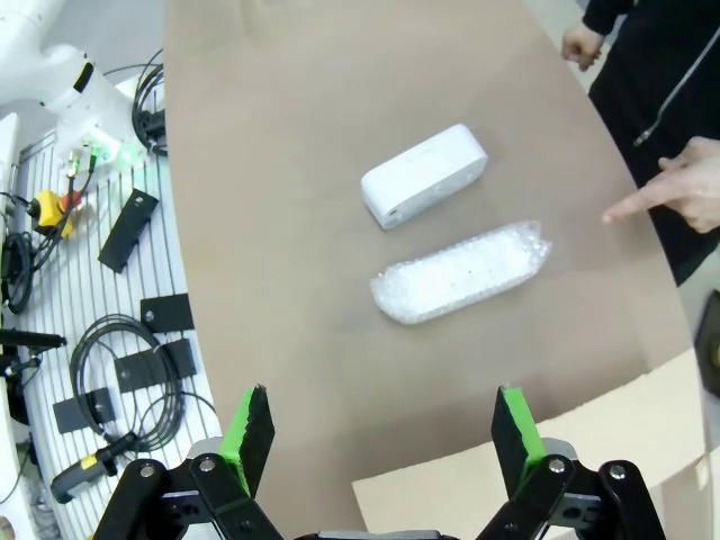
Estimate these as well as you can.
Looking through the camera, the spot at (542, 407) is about 16.2 in away.
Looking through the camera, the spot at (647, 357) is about 16.1 in away.
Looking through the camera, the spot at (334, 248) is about 18.4 in away.
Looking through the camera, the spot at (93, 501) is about 21.9 in away.
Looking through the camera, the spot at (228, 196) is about 19.4 in away.
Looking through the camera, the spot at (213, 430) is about 22.8 in away.
